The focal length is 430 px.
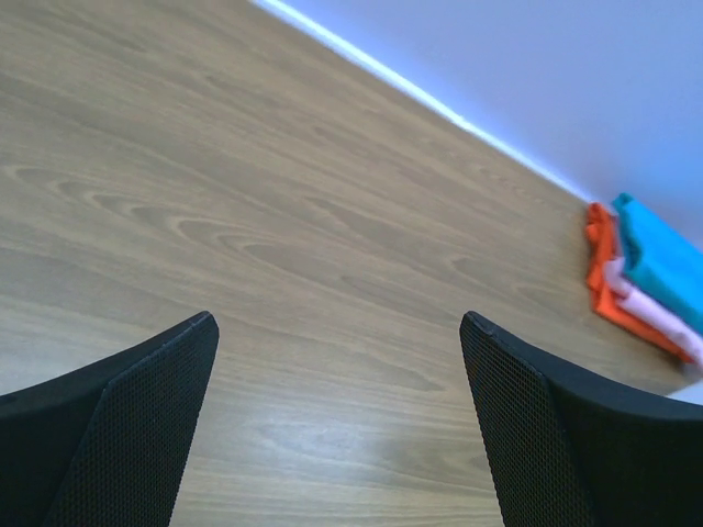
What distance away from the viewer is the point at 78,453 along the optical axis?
0.076 m

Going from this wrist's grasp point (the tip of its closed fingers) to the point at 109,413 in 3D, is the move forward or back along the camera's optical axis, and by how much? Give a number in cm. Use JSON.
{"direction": "back", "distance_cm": 6.4}

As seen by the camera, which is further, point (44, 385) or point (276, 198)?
point (276, 198)

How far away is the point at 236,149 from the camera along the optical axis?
0.407 m

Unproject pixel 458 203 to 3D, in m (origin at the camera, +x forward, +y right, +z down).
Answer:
(0.552, 0.134, -0.084)

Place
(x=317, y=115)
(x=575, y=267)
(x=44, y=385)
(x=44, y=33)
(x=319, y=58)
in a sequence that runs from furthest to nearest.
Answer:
(x=575, y=267), (x=319, y=58), (x=317, y=115), (x=44, y=33), (x=44, y=385)

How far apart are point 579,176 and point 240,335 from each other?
25.43 inches

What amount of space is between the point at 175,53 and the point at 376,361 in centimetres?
35.4

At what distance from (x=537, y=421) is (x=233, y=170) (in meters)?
0.364

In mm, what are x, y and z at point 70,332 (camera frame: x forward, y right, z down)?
(284, -189, 42)

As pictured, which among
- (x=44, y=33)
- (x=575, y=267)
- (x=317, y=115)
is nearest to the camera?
(x=44, y=33)

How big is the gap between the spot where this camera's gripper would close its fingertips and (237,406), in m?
0.208

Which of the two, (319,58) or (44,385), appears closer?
(44,385)

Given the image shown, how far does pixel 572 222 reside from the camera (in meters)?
0.690

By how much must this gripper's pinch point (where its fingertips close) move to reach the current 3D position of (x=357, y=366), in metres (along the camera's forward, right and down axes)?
(0.238, 0.009, 0.069)

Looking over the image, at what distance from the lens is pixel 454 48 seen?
0.556 m

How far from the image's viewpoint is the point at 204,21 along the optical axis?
448mm

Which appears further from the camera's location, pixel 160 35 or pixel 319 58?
pixel 319 58

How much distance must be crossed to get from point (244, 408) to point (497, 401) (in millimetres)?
252

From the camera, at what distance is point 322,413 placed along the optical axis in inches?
13.91

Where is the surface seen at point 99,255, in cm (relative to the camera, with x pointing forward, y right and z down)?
(31.1, -18.6, -1.0)

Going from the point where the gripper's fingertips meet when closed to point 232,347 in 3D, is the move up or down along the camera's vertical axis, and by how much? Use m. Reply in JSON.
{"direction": "down", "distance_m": 0.043}

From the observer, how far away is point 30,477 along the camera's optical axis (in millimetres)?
65

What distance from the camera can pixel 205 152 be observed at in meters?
0.389

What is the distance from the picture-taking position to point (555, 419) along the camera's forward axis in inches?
3.17

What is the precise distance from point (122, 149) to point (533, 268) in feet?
1.652

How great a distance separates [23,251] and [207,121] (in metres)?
0.192
